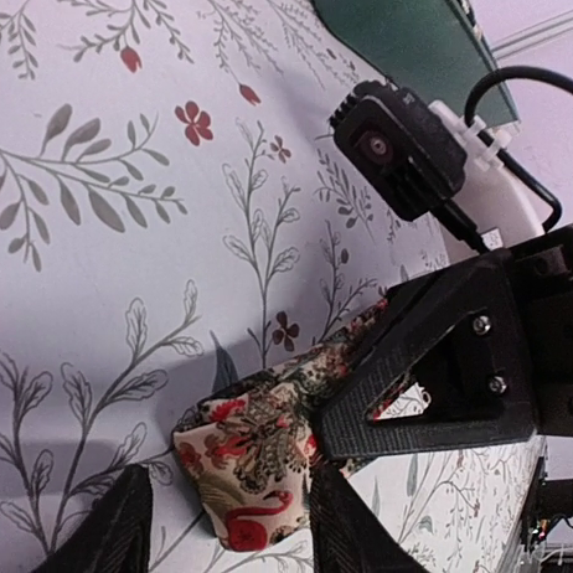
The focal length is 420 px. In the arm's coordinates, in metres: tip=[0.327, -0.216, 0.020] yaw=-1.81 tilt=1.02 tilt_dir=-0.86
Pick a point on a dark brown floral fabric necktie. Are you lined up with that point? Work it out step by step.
Dark brown floral fabric necktie: pixel (253, 463)
Where the gripper would land if lowered straight down: (222, 481)
Offset right in the picture ≈ 0.006 m
Offset up in the picture ≈ 0.005 m
Picture right, in the arm's axes = (cos(yaw), sin(yaw)) = (cos(-1.81), sin(-1.81)) = (-0.237, -0.972)
Picture up, in the arm's axes = (-sin(yaw), cos(yaw)) = (0.972, -0.237)
Move = offset right × picture right + offset up × picture up = 0.006 × (-0.237, -0.972) + 0.005 × (0.972, -0.237) = (0.003, -0.007) m
New position = tip + move = (0.327, -0.216) + (0.003, -0.007) = (0.330, -0.223) m
Distance to move = √(0.003² + (-0.007)²) = 0.008 m
Lined up (within 0.02 m)? 0.008 < 0.02, so yes
